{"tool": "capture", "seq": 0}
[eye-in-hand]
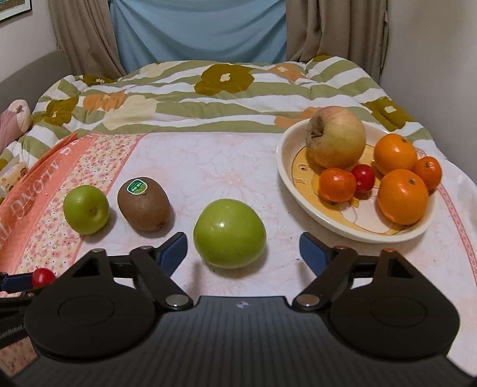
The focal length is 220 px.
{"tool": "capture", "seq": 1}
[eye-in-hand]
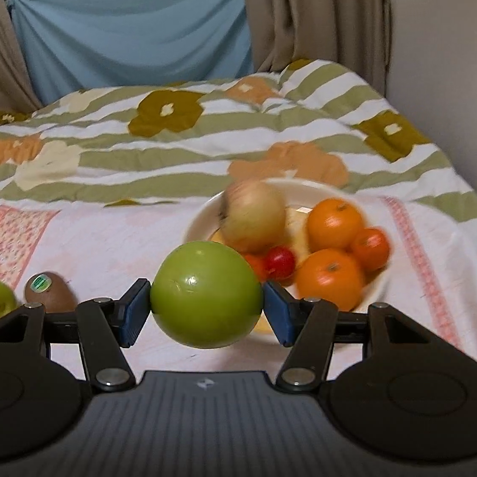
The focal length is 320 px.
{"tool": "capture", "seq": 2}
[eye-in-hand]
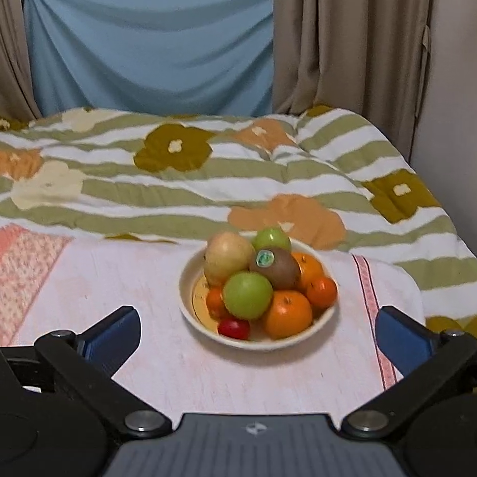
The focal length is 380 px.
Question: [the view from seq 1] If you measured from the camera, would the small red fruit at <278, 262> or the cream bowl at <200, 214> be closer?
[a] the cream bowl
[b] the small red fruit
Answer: [b] the small red fruit

